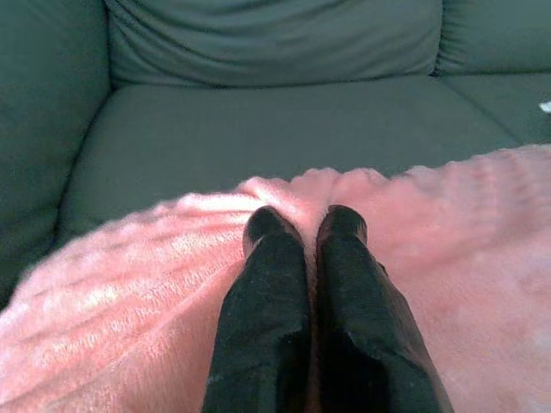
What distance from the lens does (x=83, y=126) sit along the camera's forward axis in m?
0.399

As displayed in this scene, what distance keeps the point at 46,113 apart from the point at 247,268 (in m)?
0.352

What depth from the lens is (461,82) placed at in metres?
0.576

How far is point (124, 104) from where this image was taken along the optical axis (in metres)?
0.444

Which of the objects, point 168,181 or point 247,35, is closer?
point 168,181

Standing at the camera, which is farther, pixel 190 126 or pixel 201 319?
pixel 190 126

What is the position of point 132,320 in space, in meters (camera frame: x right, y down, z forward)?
(-0.040, 0.031, 0.095)

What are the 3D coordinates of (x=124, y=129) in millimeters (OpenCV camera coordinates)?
(-179, -90, 405)

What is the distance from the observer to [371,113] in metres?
0.467

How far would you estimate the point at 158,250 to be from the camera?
0.120m

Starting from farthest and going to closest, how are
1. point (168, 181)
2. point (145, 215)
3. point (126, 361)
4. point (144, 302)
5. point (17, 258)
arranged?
point (168, 181) > point (17, 258) > point (145, 215) > point (144, 302) > point (126, 361)

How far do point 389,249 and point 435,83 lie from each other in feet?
1.767

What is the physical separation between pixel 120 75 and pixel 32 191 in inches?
10.07

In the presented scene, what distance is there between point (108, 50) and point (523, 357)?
54.6 centimetres

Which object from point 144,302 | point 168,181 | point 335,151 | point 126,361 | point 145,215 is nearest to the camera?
point 126,361

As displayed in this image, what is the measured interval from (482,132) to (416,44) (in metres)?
0.188

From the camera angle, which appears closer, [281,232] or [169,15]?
[281,232]

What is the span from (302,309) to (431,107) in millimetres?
510

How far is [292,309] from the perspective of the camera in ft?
0.191

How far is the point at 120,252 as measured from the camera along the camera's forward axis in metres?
0.126

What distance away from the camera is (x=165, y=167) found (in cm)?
36.2

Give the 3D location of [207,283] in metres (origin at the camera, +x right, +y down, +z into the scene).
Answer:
(-0.019, 0.021, 0.096)

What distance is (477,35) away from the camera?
1.865 ft
